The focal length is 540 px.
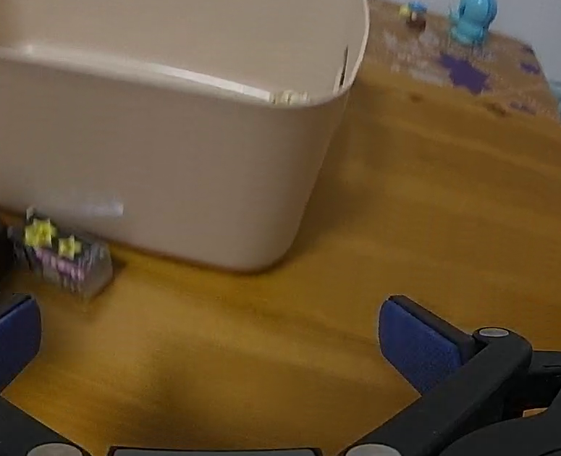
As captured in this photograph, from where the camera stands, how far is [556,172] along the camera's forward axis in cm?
41.9

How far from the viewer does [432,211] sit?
35.6cm

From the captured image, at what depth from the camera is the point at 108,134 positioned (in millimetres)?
217

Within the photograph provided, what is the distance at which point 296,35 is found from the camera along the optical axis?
1.211 ft

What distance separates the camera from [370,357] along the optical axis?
0.270 m

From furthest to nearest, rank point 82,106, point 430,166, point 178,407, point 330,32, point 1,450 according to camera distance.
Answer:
point 430,166
point 330,32
point 178,407
point 82,106
point 1,450

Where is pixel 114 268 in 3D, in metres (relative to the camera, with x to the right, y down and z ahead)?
(-0.088, 0.023, 0.278)

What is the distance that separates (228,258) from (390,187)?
0.481 feet

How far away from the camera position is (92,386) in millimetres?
231

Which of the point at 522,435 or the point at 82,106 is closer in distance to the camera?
the point at 522,435

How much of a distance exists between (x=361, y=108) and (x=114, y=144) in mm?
259

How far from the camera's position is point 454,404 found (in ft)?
0.242

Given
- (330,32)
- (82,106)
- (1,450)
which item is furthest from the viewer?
(330,32)

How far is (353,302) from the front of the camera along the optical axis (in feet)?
0.959

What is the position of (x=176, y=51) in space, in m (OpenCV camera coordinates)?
(-0.079, -0.136, 0.396)

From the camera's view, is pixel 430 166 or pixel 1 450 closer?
pixel 1 450

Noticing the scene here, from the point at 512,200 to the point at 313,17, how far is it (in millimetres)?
200

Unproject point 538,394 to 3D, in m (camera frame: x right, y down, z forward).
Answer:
(0.048, 0.031, 0.088)

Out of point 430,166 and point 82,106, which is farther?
point 430,166

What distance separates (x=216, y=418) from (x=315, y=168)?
122 millimetres

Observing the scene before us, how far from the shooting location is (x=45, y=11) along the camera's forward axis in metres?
0.387

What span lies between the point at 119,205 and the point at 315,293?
11.4 cm

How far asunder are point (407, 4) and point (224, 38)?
288 millimetres
